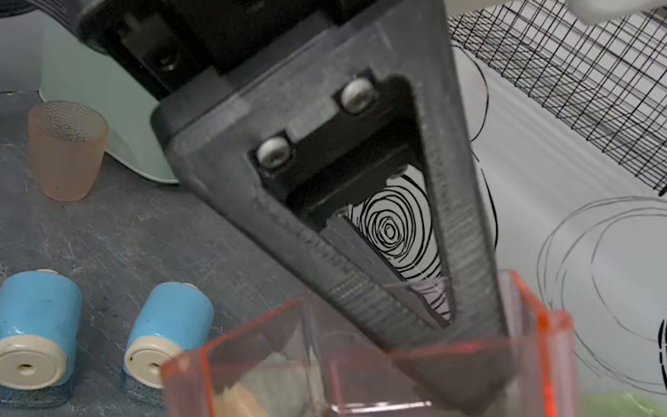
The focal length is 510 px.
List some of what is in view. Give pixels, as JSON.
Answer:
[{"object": "black wire basket", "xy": [630, 80]}]

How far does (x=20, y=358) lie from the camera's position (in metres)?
0.340

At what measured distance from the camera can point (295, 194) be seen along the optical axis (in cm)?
13.6

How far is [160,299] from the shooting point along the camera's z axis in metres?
0.404

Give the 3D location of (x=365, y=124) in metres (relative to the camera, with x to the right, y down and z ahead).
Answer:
(0.007, -0.017, 0.117)

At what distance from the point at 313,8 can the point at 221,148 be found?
35 millimetres

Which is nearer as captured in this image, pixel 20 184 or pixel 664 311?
pixel 664 311

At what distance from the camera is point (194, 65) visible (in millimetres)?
116

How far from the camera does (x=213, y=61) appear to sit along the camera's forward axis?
4.46 inches

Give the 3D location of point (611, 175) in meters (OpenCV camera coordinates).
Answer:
(0.284, -0.030, 0.523)

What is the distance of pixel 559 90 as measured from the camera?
530 millimetres

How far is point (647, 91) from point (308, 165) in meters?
0.469

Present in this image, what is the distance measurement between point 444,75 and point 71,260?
19.25 inches

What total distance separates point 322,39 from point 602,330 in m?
0.554

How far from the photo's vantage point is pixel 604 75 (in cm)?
49.5

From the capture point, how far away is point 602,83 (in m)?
0.498

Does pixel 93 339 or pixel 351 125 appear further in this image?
pixel 93 339

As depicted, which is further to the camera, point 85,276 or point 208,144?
point 85,276
